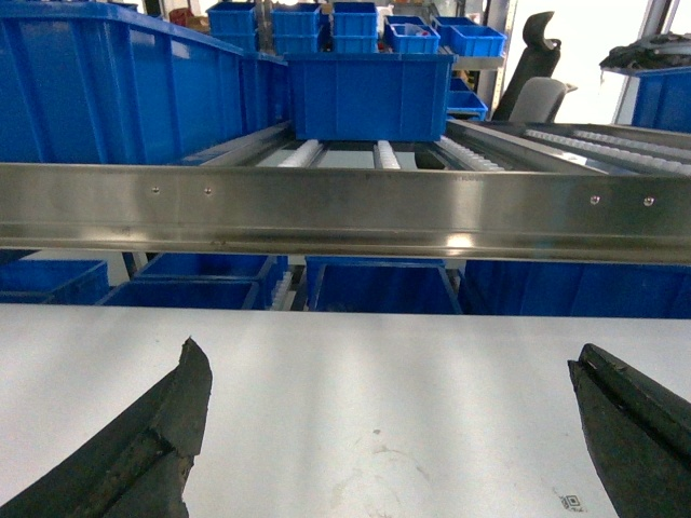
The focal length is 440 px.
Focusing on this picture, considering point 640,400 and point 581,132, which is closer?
point 640,400

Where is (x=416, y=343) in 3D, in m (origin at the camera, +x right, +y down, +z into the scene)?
(0.071, 0.087, 0.503)

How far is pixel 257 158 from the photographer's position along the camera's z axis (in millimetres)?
734

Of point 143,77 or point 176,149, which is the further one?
point 176,149

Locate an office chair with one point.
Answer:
[533, 71]

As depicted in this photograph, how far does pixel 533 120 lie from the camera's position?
1.49 metres

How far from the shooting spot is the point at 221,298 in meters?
1.12

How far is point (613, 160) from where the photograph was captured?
0.85 metres

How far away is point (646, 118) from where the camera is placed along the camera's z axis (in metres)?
1.22

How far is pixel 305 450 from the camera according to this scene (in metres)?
0.38

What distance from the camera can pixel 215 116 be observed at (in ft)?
2.41

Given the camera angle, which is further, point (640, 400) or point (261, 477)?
point (261, 477)

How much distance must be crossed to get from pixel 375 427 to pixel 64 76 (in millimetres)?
463

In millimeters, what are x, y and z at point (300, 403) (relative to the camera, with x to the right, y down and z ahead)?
(-52, 132, 423)

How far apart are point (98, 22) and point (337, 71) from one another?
1.761 ft

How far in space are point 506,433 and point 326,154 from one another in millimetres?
687

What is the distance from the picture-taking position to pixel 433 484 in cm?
35.0

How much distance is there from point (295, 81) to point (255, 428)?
731 millimetres
